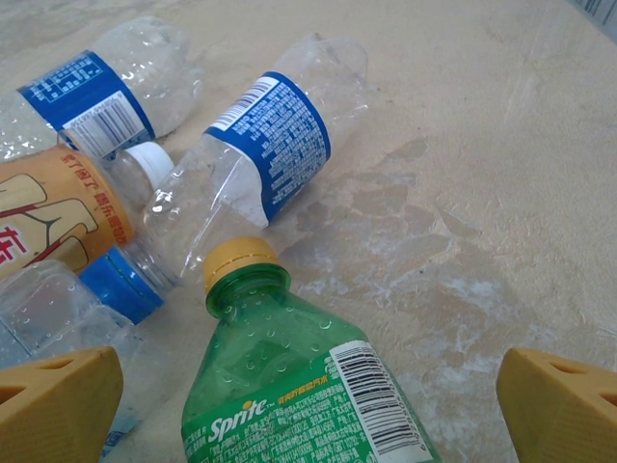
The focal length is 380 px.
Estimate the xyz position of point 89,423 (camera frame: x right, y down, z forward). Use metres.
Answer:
(-0.048, 0.043, 0.083)

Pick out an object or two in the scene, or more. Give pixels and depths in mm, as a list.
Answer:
- green Sprite bottle (290, 386): 95 mm

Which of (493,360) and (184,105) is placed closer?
(493,360)

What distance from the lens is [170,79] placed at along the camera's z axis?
0.215 meters

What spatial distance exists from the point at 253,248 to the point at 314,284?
38 mm

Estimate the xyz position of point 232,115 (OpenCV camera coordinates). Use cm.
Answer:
(-2.9, -4.5, 14.9)

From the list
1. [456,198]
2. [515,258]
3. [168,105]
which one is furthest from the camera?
[168,105]

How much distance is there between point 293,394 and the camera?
0.093 metres

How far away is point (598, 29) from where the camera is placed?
10.62 inches

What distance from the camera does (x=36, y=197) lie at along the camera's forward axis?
0.479ft

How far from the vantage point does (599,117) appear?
0.713 feet

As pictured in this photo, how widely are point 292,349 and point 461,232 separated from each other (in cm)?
11.3

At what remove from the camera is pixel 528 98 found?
0.233 m

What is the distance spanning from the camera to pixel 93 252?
16.0 centimetres

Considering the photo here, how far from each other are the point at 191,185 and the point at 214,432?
90 mm

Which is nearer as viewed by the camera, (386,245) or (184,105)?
(386,245)

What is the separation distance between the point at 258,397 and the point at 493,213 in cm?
14.6

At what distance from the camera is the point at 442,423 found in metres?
0.134
